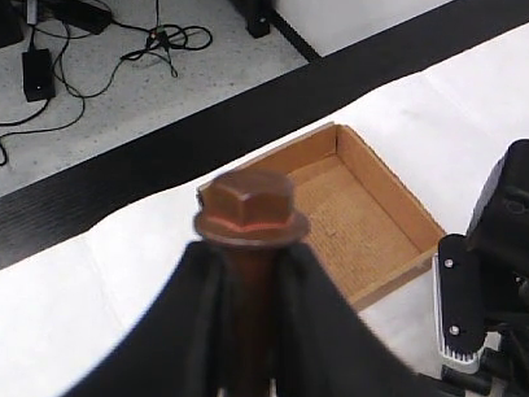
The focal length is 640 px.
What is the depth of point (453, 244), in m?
0.42
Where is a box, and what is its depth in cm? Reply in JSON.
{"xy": [374, 236], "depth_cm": 56.8}
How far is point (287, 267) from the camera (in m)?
0.10
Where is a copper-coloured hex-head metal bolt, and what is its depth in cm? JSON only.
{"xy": [250, 217], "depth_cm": 10.5}
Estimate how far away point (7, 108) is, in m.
1.64
